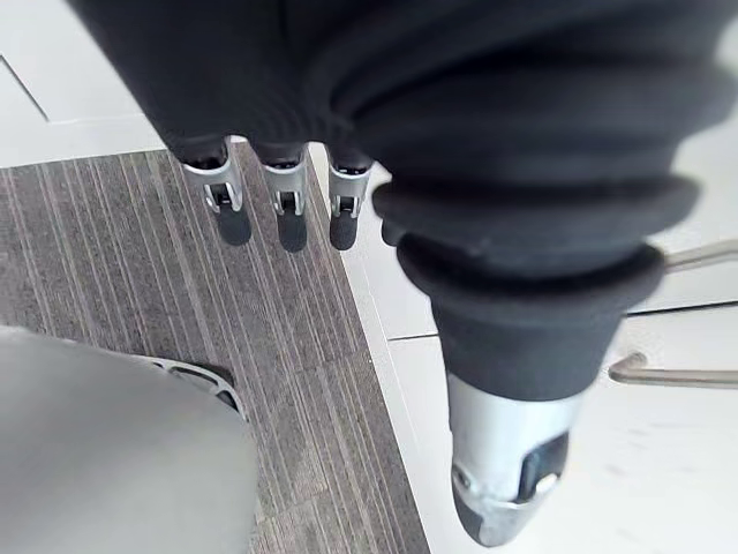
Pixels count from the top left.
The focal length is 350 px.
- Depth to the floor located at 140,266, please. Report lengths in centimetres. A rough figure will do. Just the number.
= 55
